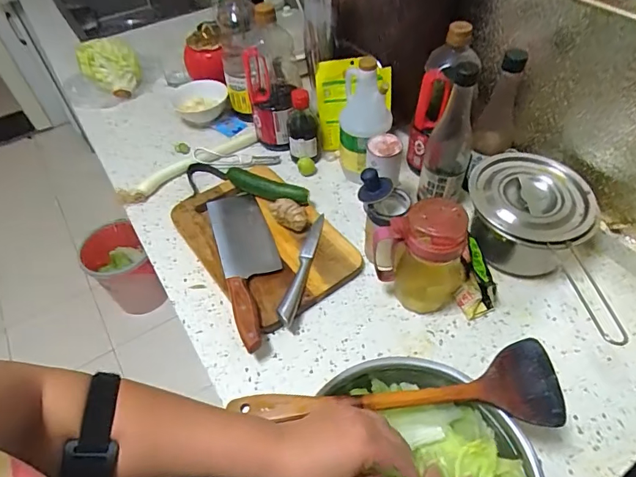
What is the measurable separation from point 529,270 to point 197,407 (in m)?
0.504

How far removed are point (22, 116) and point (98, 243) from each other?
3.975 ft

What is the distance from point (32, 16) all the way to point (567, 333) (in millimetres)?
1897

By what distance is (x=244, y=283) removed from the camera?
620 millimetres

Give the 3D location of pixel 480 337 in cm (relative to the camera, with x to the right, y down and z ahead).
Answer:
(22.2, 13.5, 58.6)

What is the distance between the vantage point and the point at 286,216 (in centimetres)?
67.7

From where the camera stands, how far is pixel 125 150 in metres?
0.884

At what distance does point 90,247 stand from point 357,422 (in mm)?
1314

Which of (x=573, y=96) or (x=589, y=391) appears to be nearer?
(x=589, y=391)

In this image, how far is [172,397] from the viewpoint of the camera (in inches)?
14.48

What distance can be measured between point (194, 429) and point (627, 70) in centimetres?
63.3

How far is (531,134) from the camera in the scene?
0.688 metres

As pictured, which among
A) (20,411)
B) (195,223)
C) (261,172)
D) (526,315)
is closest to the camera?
(20,411)

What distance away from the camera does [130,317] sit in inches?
60.45

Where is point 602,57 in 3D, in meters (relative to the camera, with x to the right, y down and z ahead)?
(0.368, -0.234, 0.553)

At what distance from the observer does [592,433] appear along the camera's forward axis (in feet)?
1.639

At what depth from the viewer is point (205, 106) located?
2.966 ft

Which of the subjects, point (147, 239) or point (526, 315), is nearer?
point (526, 315)

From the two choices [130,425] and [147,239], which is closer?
[130,425]

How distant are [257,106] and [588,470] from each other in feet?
2.381

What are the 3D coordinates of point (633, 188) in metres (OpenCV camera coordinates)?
(0.442, -0.070, 0.599)

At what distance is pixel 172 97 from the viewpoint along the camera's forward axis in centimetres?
96.8

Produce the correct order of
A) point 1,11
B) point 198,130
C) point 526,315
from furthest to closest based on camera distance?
point 1,11
point 198,130
point 526,315
